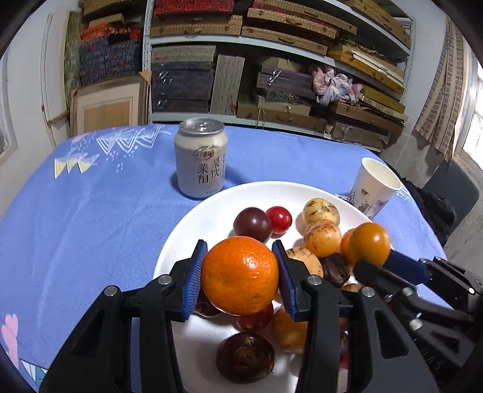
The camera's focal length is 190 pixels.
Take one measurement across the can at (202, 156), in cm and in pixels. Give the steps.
Actual size ~ 6.0 cm
Edges: (175, 159), (225, 155)
Size in the image = sqrt((225 - 175)**2 + (159 - 155)**2) = 50 px
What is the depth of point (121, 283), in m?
0.138
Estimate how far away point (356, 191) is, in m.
0.225
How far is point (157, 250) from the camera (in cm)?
17.4
